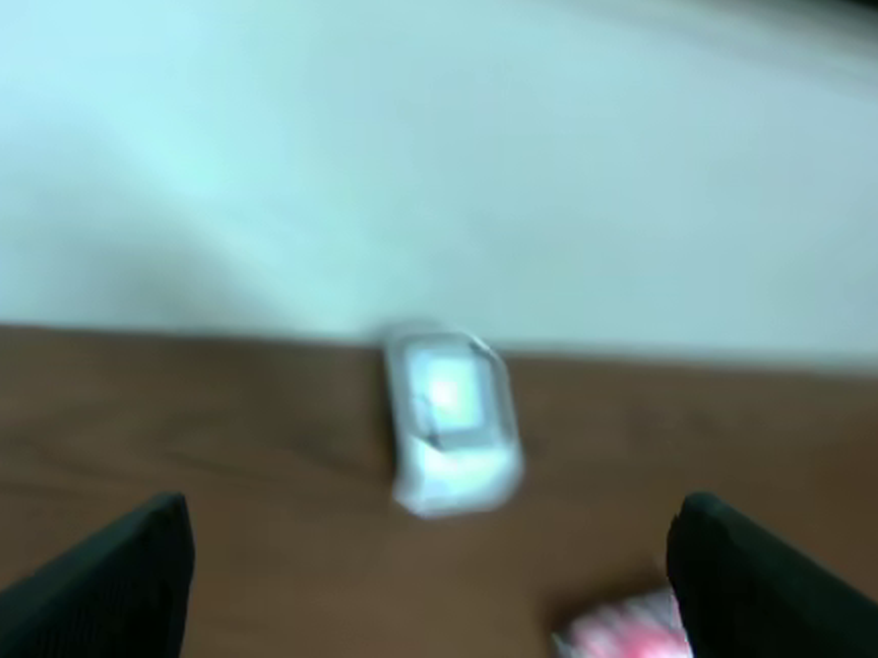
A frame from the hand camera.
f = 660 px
Q1. So is the scanner at (450, 421) left of the fingers, or right of them? Reply in plain English.
A1. Pretty sure it's right.

Q2. Along the line the hand is pointing, how far ahead of the fingertips does the scanner at (450, 421) lie? Round it. Reply in plain English.
A2. Estimated 0.36 m.

